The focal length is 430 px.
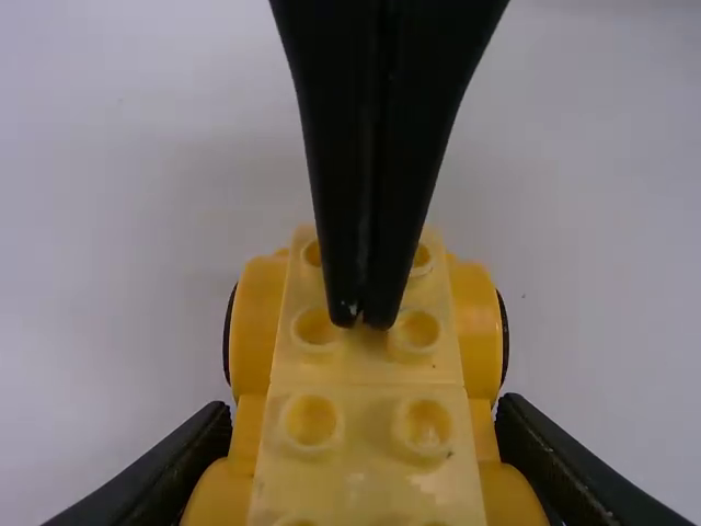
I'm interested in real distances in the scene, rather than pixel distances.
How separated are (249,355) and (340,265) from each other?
0.033m

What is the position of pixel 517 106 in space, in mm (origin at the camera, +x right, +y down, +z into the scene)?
(72, -73, 194)

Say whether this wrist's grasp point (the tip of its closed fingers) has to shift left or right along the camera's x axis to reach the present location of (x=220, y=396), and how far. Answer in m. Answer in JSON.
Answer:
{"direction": "left", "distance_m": 0.036}

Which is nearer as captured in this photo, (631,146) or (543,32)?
(631,146)

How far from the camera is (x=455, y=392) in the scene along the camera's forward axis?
0.220ft

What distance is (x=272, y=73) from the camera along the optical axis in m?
0.206

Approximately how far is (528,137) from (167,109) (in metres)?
0.156

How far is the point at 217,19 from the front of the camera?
0.796 ft

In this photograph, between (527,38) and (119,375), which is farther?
(527,38)

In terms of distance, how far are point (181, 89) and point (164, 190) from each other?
70 mm

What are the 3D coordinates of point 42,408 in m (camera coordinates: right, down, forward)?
(-0.079, 0.035, 0.105)

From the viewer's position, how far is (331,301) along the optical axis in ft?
0.218

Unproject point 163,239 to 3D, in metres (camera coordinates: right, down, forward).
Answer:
(-0.064, -0.009, 0.140)

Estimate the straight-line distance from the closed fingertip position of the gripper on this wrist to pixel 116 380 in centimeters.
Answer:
6.5

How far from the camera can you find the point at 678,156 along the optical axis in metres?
0.175

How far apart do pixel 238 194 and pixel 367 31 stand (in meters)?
0.115

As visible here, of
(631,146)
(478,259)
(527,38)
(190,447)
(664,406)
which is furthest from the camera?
(527,38)

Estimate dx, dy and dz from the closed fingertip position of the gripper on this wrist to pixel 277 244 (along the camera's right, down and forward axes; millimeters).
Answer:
(-27, -42, 45)

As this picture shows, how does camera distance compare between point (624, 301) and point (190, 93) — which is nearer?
point (624, 301)

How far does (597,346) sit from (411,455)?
3.35 inches

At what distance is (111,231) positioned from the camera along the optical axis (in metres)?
0.141

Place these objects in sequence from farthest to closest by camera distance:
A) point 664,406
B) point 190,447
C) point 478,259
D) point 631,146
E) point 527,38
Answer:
1. point 527,38
2. point 631,146
3. point 478,259
4. point 664,406
5. point 190,447

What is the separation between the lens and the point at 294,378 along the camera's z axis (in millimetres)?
69

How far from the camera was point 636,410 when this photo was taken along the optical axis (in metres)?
0.109

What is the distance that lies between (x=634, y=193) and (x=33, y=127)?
241mm

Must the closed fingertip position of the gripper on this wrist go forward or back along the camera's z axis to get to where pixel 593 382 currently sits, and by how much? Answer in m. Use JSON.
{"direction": "forward", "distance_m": 0.019}

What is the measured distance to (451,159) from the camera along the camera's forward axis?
16.9 centimetres
